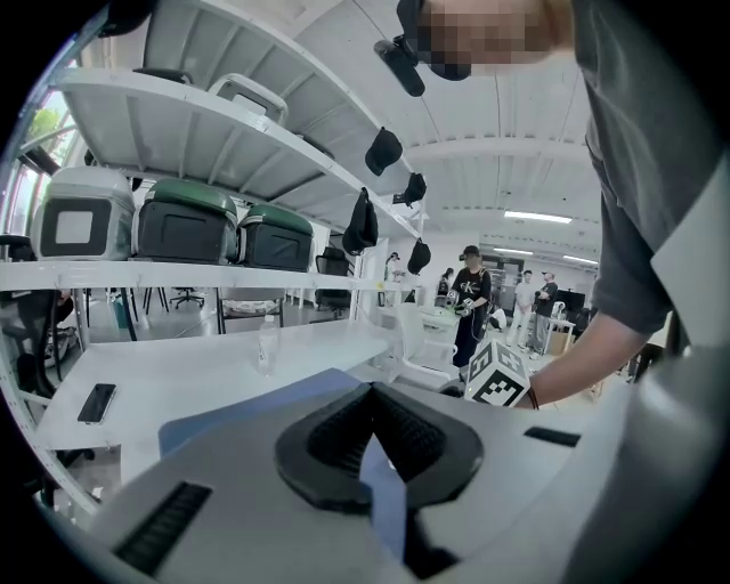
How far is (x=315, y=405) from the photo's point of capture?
76mm

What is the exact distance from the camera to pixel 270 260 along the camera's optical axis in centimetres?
57.0

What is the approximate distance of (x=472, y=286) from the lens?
5.584 feet

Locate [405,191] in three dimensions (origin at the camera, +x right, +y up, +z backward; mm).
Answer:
(253, 701, -1023)

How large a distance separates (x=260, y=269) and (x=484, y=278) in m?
1.962

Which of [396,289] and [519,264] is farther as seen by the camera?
[519,264]

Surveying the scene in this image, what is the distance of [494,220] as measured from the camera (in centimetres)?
315.2

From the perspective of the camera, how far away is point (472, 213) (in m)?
3.106

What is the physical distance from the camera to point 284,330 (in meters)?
1.063

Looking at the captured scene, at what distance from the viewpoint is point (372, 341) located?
3.707ft

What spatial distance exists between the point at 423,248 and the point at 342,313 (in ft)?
4.394

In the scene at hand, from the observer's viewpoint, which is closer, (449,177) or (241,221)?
(241,221)

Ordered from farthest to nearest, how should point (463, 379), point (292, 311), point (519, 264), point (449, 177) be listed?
point (519, 264) → point (292, 311) → point (449, 177) → point (463, 379)

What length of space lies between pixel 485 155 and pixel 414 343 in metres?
2.227

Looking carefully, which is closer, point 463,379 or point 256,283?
point 463,379

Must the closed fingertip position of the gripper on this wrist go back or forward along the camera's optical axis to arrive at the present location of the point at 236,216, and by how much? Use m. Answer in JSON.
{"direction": "forward", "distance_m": 0.310}

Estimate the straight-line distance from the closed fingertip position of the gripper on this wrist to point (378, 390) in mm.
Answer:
12

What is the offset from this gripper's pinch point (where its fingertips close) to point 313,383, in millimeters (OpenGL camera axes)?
(-199, -254, -447)

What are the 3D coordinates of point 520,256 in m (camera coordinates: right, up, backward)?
(4.610, 1.228, -4.112)

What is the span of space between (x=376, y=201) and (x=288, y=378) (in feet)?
2.810

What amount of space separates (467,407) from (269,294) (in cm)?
127.0

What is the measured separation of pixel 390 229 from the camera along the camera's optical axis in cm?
117.8

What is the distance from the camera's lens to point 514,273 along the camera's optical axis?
4.236m

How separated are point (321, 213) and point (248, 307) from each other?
2.677ft

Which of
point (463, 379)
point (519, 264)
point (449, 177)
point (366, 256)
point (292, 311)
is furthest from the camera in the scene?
point (519, 264)

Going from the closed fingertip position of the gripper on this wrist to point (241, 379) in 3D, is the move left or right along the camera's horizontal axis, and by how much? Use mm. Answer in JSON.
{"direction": "left", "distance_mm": 445}

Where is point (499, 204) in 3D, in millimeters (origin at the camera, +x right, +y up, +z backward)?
(2536, 1777, -2615)
